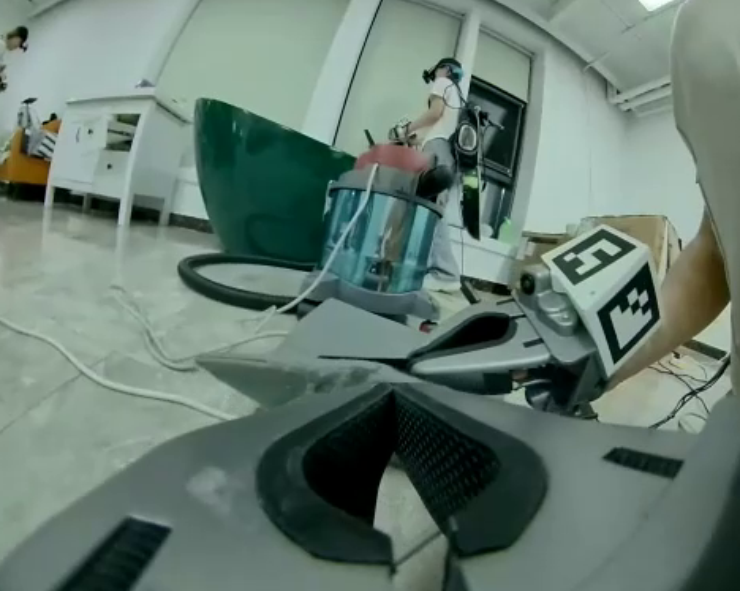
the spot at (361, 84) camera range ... 148 centimeters
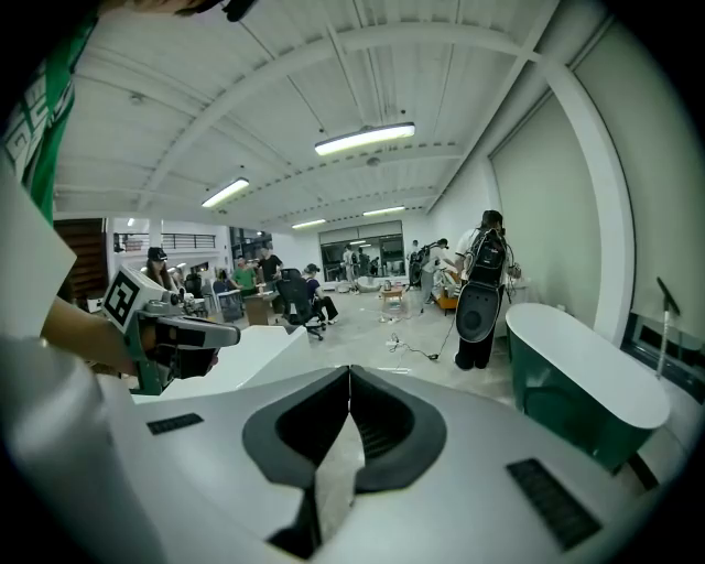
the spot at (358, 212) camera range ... 448 centimeters
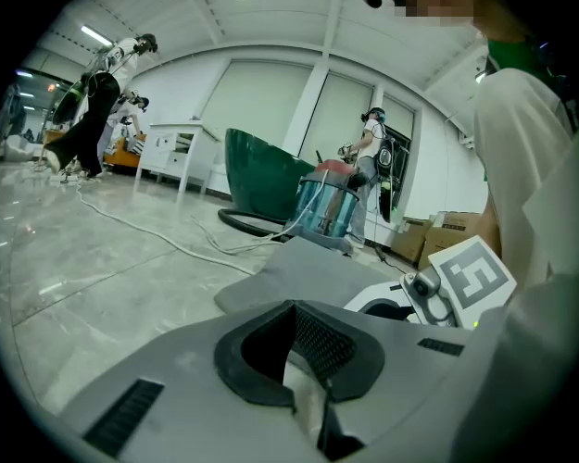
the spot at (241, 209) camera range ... 117 centimeters
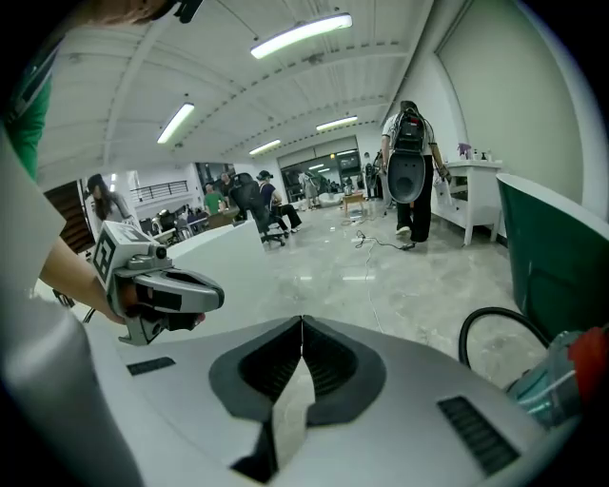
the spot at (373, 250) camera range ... 135 centimeters
